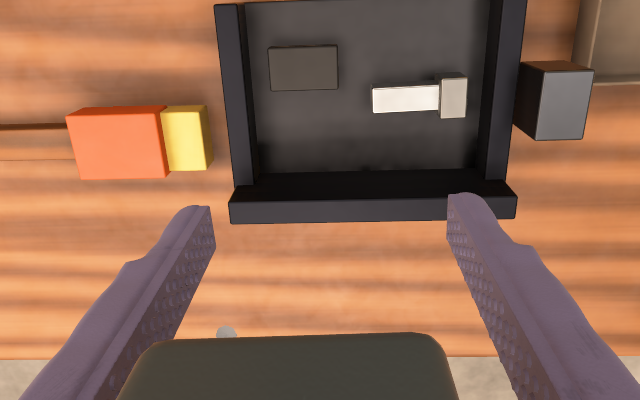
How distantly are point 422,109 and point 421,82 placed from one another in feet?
0.072

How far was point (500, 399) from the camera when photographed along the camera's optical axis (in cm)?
162.6

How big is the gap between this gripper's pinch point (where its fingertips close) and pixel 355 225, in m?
0.332

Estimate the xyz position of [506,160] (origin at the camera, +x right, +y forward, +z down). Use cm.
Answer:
(14.9, 38.8, -3.2)

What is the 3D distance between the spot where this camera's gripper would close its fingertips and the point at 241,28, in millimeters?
244

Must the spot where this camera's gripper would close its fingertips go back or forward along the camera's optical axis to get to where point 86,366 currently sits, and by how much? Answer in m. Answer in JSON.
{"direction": "back", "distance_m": 0.074}

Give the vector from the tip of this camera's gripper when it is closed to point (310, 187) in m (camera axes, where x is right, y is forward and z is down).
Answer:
(-0.011, 0.225, -0.017)

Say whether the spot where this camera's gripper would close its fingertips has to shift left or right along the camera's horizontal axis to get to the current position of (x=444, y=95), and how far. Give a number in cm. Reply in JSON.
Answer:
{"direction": "right", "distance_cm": 9.2}

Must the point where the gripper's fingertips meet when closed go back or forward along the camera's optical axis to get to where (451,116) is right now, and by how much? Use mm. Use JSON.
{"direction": "forward", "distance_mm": 209}

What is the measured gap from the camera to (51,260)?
52.7 cm

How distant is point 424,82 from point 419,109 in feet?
0.073

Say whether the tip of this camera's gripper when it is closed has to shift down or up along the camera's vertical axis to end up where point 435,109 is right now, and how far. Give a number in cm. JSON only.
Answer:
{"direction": "up", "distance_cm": 7.9}

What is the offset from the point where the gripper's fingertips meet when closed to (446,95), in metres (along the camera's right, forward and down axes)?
(0.094, 0.203, -0.087)

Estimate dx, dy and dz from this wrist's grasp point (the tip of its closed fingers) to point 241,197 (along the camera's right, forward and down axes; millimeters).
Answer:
(-64, 211, -9)

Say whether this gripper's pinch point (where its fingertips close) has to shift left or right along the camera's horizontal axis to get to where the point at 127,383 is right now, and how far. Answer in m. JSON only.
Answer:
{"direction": "left", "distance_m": 0.021}

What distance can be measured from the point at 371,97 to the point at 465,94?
0.234 feet

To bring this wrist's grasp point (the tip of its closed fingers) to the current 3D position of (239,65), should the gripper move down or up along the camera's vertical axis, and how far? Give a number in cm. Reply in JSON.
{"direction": "up", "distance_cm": 10.9}

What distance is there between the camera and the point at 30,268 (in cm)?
53.2

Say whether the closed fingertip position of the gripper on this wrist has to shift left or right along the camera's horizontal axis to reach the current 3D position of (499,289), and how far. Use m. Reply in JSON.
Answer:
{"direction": "right", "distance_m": 0.038}

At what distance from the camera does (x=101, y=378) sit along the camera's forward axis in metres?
0.092
